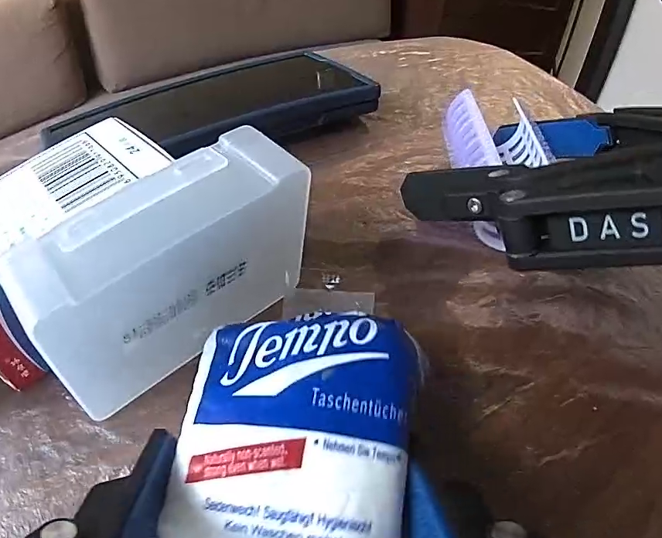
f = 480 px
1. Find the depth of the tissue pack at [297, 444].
Its depth is about 9.2 centimetres.
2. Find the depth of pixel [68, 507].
Its depth is about 10.0 centimetres.
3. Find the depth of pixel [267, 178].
Its depth is about 11.6 centimetres.
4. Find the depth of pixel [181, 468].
Its depth is about 9.3 centimetres.
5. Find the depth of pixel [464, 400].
Its depth is about 13.4 centimetres.
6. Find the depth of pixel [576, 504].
Its depth is about 11.3 centimetres.
